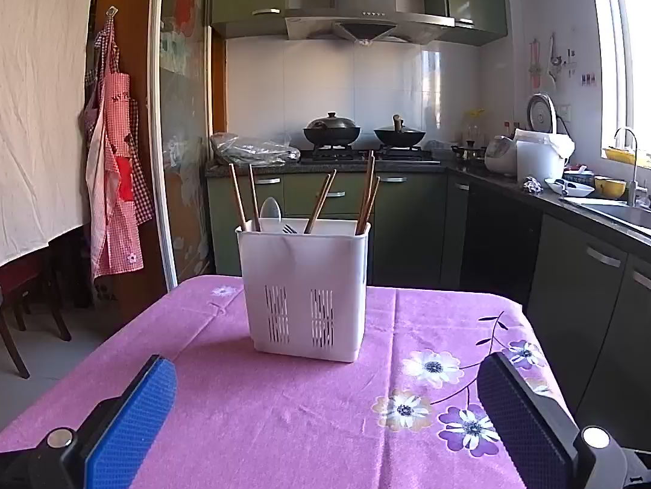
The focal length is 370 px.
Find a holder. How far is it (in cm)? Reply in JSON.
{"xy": [304, 291], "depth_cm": 40.4}
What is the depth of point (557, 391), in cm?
34.1
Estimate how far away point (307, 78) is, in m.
2.160
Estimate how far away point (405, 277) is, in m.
2.067
